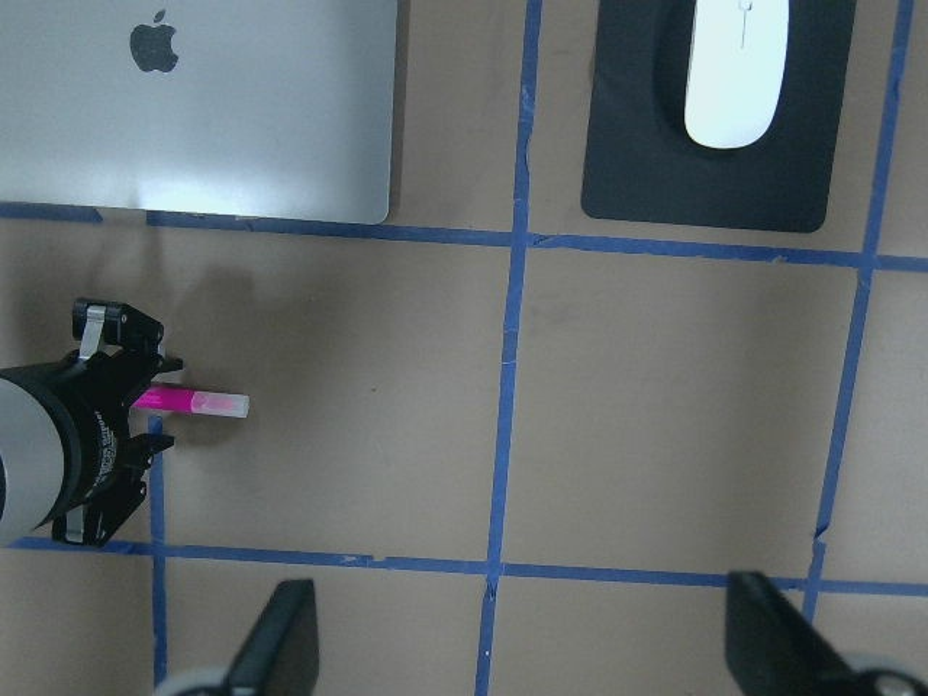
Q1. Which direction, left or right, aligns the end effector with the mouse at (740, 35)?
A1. Right

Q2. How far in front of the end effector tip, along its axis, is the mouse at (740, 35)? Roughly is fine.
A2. 0.28 m

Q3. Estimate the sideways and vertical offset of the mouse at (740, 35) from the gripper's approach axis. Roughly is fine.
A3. Right 0.15 m / up 0.22 m

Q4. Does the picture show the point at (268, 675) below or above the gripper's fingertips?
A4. Below

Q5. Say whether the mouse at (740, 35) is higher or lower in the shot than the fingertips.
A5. Higher

